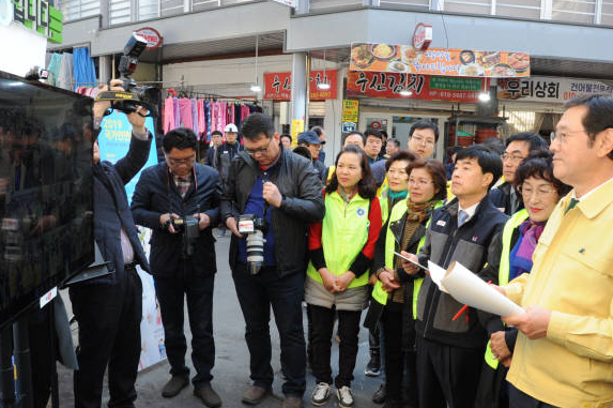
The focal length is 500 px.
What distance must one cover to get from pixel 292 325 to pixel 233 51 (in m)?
11.8

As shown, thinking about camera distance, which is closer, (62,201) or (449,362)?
(62,201)

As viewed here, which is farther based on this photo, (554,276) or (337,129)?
(337,129)

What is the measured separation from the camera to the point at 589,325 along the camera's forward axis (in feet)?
5.21

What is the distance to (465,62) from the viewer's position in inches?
373

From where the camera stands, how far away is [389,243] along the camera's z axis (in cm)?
338

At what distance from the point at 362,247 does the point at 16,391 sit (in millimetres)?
2185

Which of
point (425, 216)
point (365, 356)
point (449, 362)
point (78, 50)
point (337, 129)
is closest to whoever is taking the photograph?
point (449, 362)

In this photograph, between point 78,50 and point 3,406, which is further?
point 78,50

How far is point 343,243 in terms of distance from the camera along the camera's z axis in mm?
3517

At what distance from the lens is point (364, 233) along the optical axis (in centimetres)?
354

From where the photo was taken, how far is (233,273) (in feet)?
11.9

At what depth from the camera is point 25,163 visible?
5.72 ft

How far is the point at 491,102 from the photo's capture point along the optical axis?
12.2m

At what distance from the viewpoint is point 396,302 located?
3.39m

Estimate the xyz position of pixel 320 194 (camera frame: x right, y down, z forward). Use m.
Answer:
(0.10, -0.07, 3.50)

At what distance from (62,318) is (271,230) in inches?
54.1

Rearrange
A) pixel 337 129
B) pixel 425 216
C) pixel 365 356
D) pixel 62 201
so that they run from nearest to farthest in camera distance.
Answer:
pixel 62 201 → pixel 425 216 → pixel 365 356 → pixel 337 129

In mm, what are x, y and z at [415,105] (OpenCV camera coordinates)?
(2741, -2470, 12472)

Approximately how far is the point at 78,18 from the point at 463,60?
11341 mm

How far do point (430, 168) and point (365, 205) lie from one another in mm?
567

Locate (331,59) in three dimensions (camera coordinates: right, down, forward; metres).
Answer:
(0.57, -3.31, 11.42)

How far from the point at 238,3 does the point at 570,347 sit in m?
11.3
